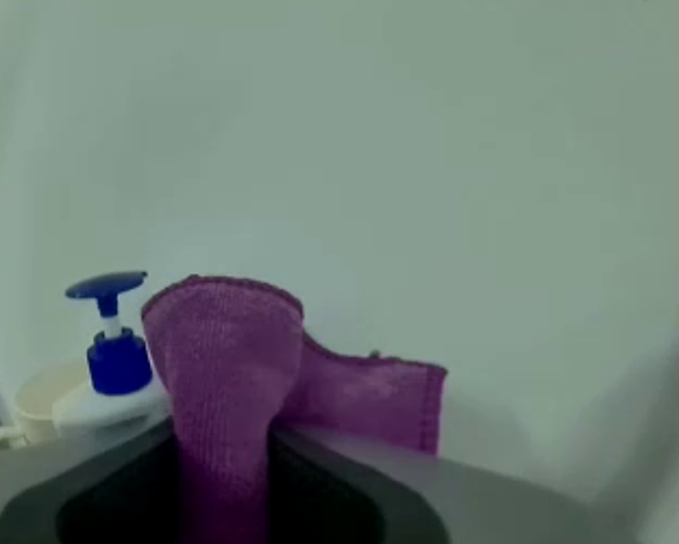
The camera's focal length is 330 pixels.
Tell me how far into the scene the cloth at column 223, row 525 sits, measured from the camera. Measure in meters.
I'd estimate 0.075m.
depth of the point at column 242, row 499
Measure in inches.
About 3.1in.
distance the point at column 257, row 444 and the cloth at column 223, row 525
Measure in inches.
Straight line: 1.0in.
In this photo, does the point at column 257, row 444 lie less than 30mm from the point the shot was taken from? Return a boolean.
False
